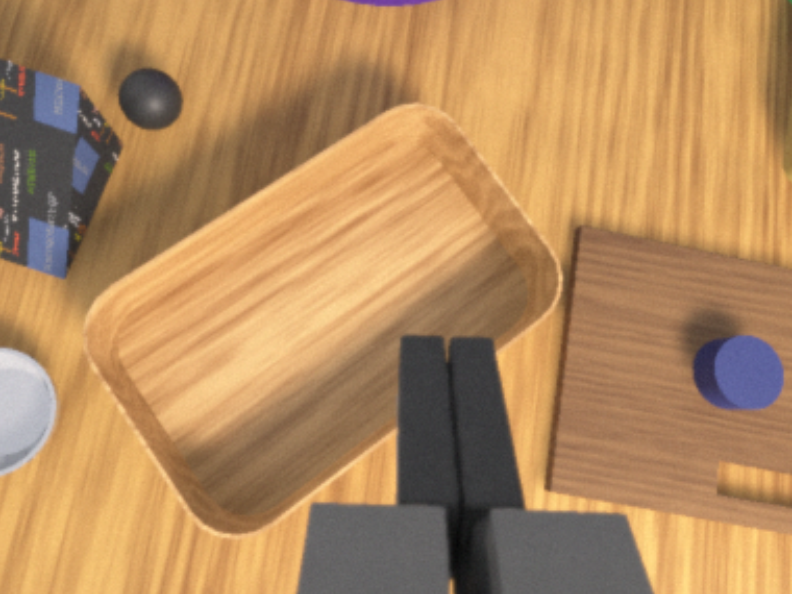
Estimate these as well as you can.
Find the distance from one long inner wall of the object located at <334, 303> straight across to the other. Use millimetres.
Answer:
122
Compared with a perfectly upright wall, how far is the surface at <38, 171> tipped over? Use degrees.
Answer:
49
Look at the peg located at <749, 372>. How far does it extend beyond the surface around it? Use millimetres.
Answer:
20
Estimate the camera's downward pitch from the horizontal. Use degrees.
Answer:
79
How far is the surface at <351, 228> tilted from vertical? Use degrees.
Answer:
90
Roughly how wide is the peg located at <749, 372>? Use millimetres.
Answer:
37
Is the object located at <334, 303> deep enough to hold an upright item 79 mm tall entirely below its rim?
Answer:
Nope
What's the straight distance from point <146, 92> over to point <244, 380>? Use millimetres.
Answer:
151
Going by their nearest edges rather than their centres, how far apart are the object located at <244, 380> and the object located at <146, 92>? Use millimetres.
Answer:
66
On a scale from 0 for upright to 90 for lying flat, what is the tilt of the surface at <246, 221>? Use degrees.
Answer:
1
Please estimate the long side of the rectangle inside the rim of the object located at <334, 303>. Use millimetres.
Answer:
198
